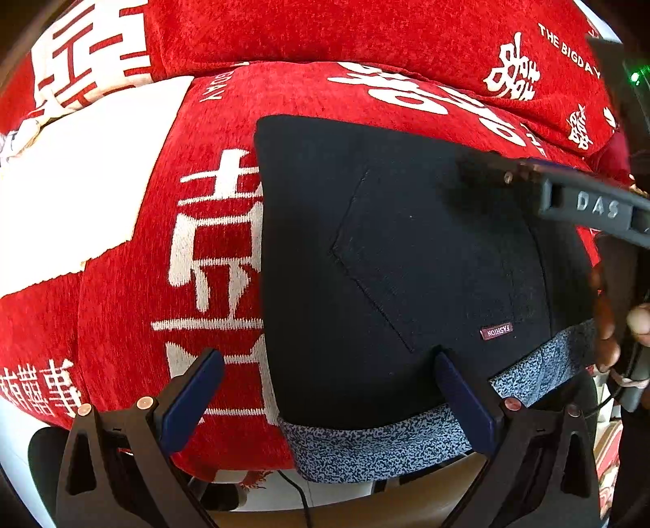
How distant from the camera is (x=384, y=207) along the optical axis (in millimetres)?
116

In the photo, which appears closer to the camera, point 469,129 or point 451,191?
point 451,191

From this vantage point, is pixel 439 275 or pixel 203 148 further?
pixel 203 148

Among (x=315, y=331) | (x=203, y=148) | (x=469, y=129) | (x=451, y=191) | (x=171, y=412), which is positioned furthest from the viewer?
(x=469, y=129)

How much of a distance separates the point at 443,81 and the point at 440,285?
474 mm

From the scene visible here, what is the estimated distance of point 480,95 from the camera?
347mm

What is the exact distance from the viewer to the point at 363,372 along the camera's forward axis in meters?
0.097

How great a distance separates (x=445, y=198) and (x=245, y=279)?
12.3 centimetres

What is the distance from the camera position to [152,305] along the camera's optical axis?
0.435 feet

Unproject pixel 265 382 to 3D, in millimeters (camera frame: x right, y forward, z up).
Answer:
(-35, 133, -61)

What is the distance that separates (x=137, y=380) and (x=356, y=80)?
16.39 inches

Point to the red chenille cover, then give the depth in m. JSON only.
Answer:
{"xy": [228, 121], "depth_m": 0.204}

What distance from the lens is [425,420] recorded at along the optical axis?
94 millimetres

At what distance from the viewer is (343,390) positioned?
3.74 inches

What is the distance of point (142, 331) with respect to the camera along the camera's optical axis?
12.8 cm

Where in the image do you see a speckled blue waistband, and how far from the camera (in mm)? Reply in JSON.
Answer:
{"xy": [386, 444], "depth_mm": 91}

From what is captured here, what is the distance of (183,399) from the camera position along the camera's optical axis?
7.1 centimetres

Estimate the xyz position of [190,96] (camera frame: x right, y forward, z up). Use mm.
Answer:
(-189, 243, 250)

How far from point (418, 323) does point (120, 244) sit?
0.679ft

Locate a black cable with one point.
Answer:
(302, 495)
